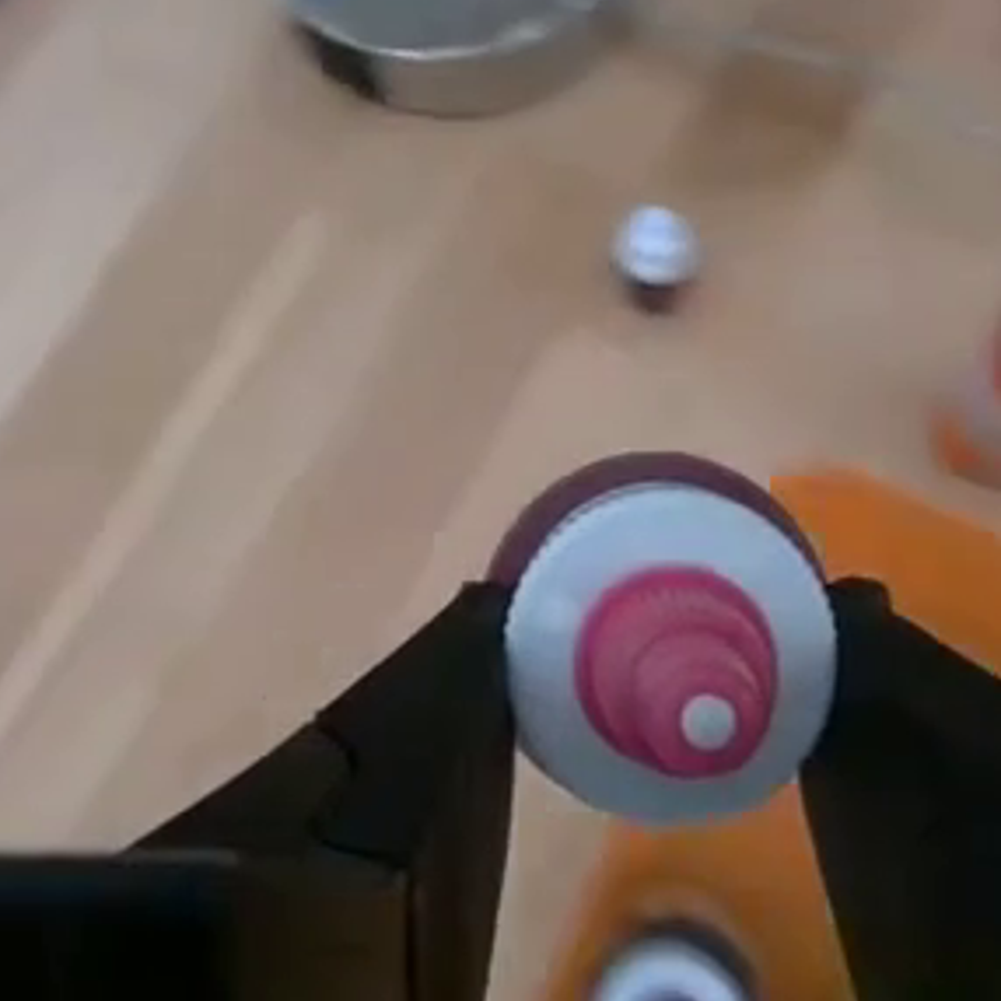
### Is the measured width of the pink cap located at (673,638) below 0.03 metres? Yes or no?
yes

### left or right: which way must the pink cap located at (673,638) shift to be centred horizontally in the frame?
left

